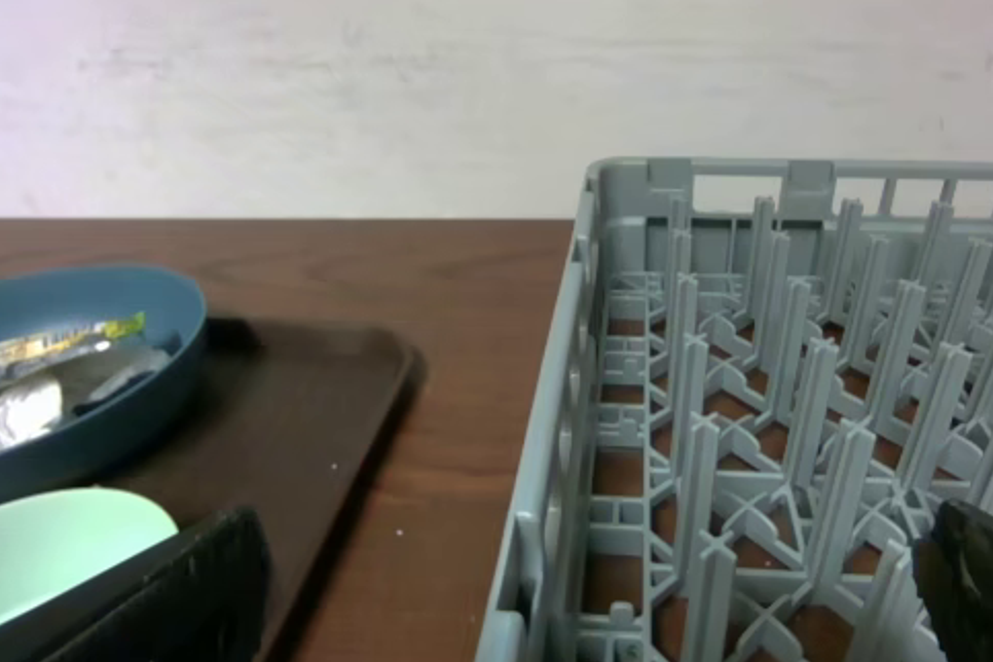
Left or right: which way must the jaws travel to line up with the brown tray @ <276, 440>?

From what I can see, left.

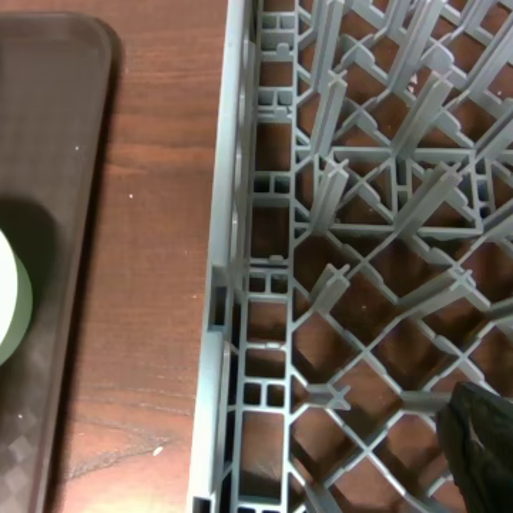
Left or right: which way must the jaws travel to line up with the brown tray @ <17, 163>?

From what I can see, left.

